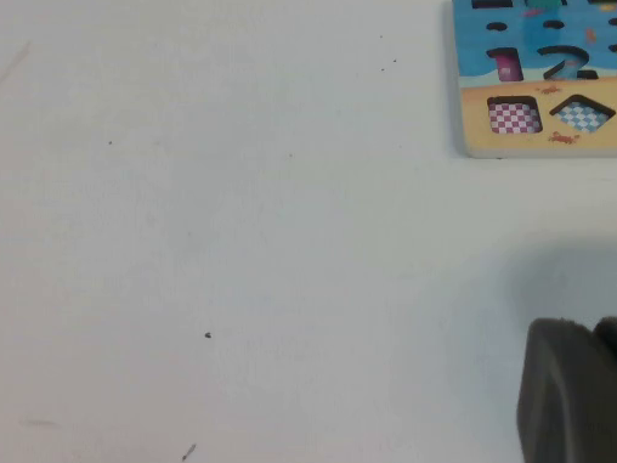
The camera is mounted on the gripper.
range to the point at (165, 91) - 40.8 centimeters
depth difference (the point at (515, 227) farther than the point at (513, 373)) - 6.1 centimeters
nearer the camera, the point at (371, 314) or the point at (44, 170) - The point at (371, 314)
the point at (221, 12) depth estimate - 46.3 centimeters
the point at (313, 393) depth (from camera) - 26.3 centimeters
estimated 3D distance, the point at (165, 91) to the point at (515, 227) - 20.3 centimeters
